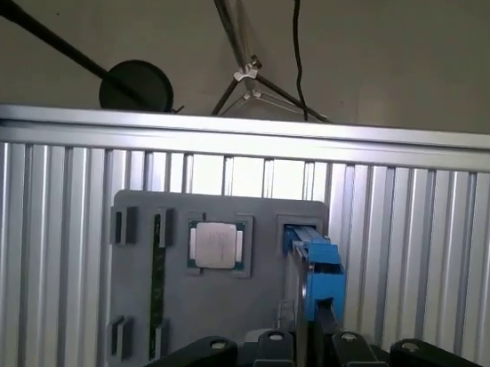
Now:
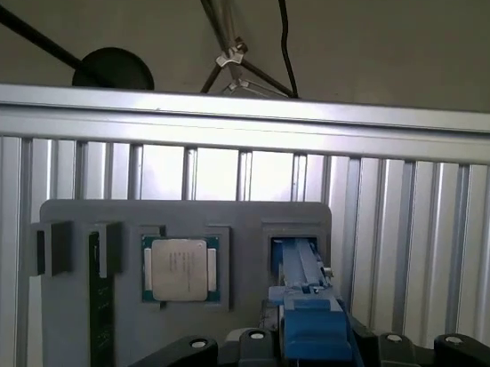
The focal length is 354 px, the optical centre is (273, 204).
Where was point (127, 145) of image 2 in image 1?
[182, 154]
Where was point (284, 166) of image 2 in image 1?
[297, 170]
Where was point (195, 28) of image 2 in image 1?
[212, 43]
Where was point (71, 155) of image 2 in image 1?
[140, 161]
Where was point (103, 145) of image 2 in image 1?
[164, 154]
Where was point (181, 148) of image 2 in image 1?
[222, 157]
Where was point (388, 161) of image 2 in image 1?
[375, 167]
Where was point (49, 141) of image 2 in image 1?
[124, 151]
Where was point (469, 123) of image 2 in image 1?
[437, 140]
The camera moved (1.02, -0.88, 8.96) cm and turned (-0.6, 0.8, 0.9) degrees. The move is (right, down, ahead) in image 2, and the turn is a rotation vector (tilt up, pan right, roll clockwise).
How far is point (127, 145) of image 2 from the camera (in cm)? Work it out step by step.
In image 1: (182, 154)
Lens distortion: small
Without the rotation = (182, 154) rotated by (0.6, -0.8, -0.9) degrees = (176, 152)
Disparity in x = 176 - 127 = 49 px
Pixels from centre = 176 - 273 = -97 px
Depth = (focal length · move right - pixels from centre · move ahead) / disparity = (354 · 1.02 - (-97) · 8.96) / 49 = (361.08 - (-869.12)) / 49 = 1230.2 / 49 = 25.1 cm
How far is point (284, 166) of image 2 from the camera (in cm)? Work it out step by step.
In image 1: (297, 170)
Lens distortion: small
Without the rotation = (297, 170) rotated by (0.6, -0.8, -0.9) degrees = (291, 166)
Disparity in x = 291 - 284 = 7 px, too small to triangulate
Depth ≈ 25.9 cm
